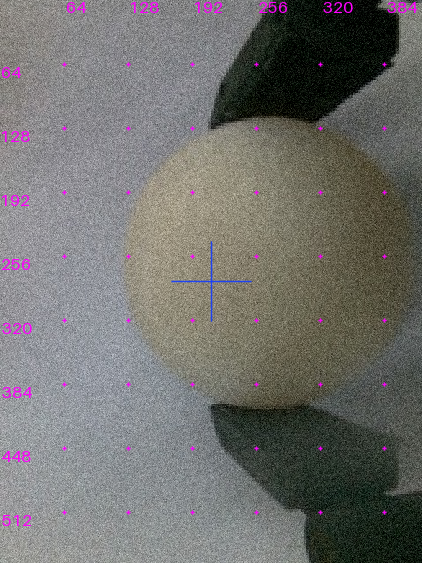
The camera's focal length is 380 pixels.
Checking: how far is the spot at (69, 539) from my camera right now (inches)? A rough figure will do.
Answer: 5 inches.
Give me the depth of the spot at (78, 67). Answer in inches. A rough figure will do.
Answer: 5 inches.
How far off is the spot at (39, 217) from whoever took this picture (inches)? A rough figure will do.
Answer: 5 inches.
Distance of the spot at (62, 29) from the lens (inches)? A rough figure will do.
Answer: 5 inches.
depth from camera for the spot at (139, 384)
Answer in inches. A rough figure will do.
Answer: 5 inches.
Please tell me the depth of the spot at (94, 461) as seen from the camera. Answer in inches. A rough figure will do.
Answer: 5 inches.
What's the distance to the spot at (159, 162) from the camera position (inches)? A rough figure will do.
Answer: 5 inches.
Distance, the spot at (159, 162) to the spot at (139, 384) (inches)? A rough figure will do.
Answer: 3 inches.
